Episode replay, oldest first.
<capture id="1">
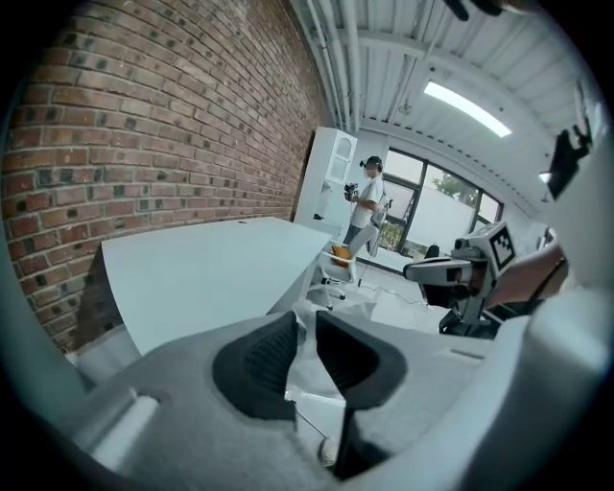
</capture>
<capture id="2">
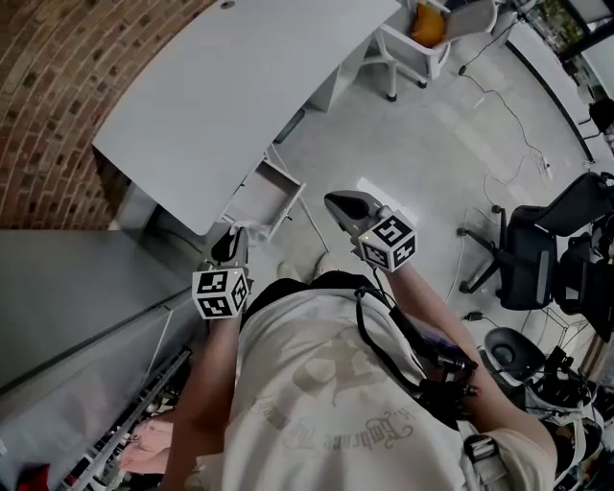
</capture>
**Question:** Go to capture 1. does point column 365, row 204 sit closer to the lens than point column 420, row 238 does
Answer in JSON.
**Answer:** {"answer": true}

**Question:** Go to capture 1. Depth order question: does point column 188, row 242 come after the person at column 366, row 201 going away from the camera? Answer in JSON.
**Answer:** {"answer": false}

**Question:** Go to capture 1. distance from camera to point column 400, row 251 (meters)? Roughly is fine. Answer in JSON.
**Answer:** {"answer_m": 3.0}

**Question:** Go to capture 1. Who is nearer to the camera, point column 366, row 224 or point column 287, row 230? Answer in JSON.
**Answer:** {"answer": "point column 287, row 230"}

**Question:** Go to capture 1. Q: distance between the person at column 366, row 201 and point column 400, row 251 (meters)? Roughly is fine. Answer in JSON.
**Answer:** {"answer_m": 2.2}

